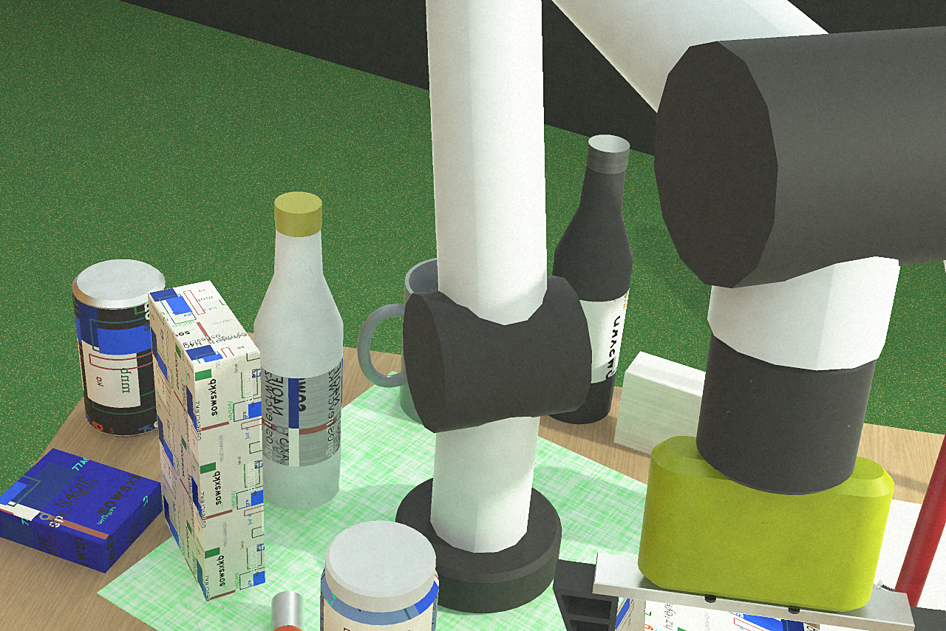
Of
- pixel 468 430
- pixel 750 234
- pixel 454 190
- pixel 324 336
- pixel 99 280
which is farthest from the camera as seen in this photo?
pixel 99 280

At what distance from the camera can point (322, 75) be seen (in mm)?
3921

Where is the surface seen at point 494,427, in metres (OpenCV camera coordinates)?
(0.013, 0.069, 0.806)

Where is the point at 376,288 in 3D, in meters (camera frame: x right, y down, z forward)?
(-0.214, -0.060, 2.919)

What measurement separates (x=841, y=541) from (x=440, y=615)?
0.393 metres

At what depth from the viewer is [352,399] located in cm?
105.4

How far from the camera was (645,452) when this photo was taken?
1.019 meters

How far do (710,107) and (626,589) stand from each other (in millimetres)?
209

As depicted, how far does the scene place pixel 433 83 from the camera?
29.81 inches

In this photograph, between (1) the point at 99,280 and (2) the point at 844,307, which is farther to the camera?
(1) the point at 99,280

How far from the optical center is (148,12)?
4269 mm

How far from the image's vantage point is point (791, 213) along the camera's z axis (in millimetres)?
425

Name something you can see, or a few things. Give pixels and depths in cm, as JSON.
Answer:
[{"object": "jar", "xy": [379, 580], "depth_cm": 70.5}, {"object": "bottle", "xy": [599, 268], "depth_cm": 97.1}]

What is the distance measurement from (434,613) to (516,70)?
30.8 centimetres

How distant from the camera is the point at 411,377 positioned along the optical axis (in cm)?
83.1

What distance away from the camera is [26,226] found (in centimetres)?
304.5

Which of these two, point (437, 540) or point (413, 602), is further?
point (437, 540)

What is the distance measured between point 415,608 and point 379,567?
0.030m
